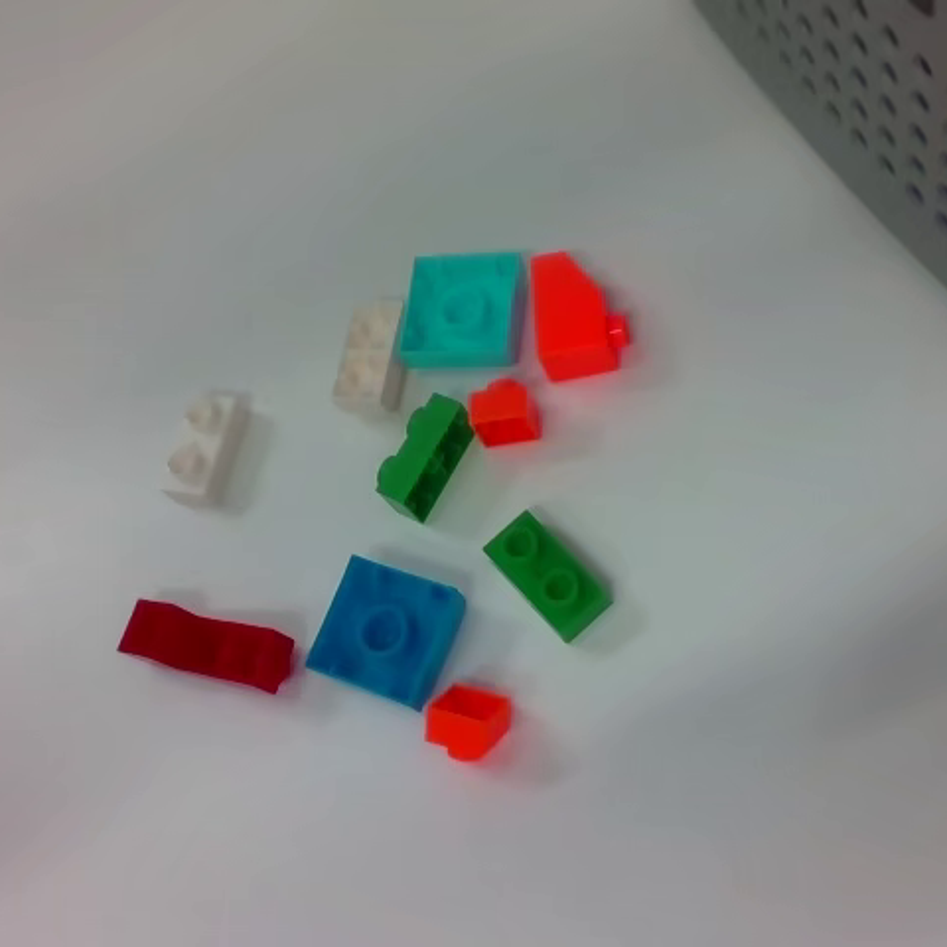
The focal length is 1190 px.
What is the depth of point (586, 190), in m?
0.345
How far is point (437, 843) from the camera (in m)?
0.285
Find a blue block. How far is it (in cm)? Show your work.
Position in the image: (387, 630)
Edge pixels: (330, 608), (451, 655)
Size in the image = √((451 - 330)² + (655 - 608)²) = 130 px
True size ≈ 3.4 cm
Depth = focal length × true size / size in the image = 1190 × 3.4 / 130 = 31.1 cm
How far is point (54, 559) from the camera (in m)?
0.353
